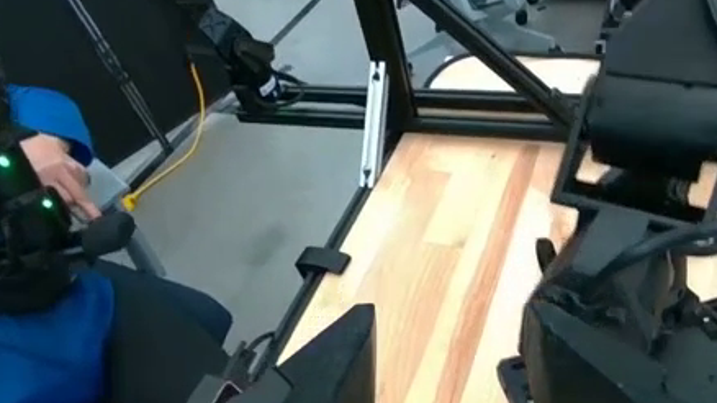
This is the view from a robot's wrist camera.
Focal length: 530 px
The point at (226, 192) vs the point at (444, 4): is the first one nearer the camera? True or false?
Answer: false
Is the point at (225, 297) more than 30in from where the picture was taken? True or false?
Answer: true
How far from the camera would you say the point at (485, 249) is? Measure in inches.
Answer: 21
